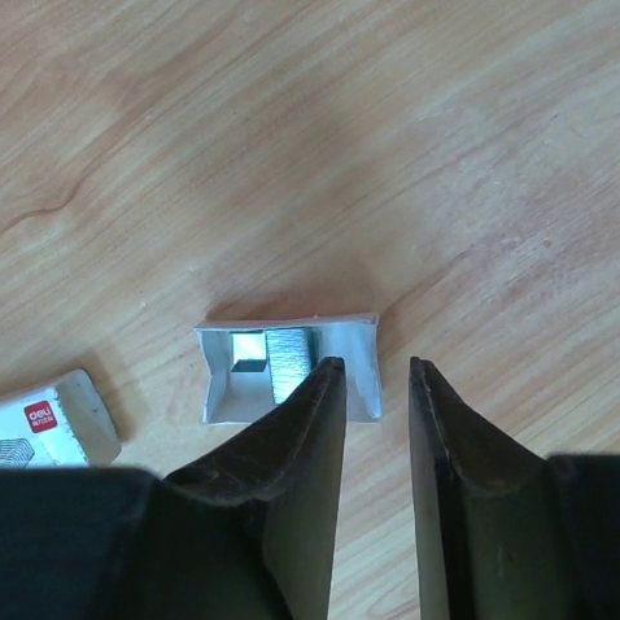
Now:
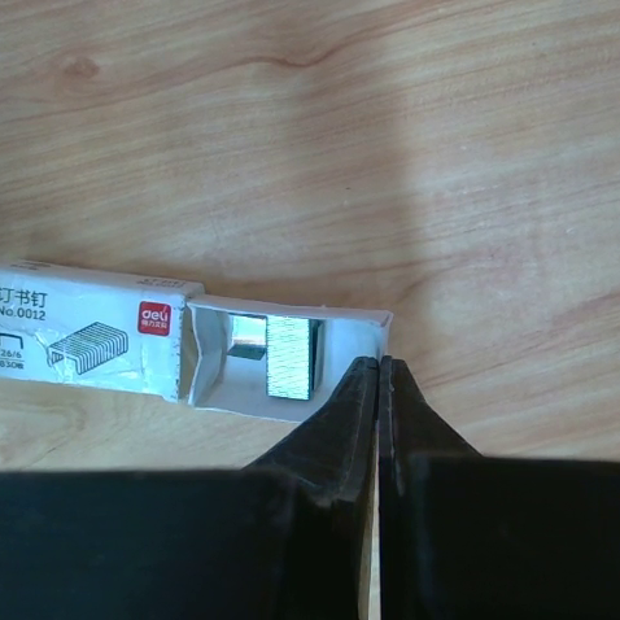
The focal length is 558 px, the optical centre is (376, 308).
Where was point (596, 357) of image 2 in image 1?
[418, 352]
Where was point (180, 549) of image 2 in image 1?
on the gripper
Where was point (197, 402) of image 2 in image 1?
moved
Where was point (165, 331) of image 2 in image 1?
moved
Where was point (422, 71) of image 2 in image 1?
[155, 173]
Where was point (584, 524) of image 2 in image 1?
on the gripper
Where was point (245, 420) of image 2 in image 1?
hidden
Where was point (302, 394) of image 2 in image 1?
hidden
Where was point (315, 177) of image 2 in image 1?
[111, 292]
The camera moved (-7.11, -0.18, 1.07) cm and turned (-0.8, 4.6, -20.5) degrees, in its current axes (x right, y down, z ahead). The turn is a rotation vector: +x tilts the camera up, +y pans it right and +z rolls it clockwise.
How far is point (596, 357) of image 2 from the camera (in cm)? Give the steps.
Same point in image 1: (418, 352)
Lens distortion: small
Without the rotation = (418, 352) rotated by (0.8, -4.6, 20.5) degrees = (357, 348)
Disparity in x = 357 - 596 = -239 px
Pixels from centre = 357 - 376 = -19 px
Depth = (focal length · move right - pixels from centre · move ahead) / disparity = (558 · (-7.11) - (-19) · 1.07) / (-239) = (-3967.38 - (-20.33)) / (-239) = -3947.05 / (-239) = 16.5 cm
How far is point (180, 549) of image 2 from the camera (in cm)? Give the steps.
Same point in image 1: it moves with the camera, so can't triangulate
Estimated depth ≈ 3.1 cm
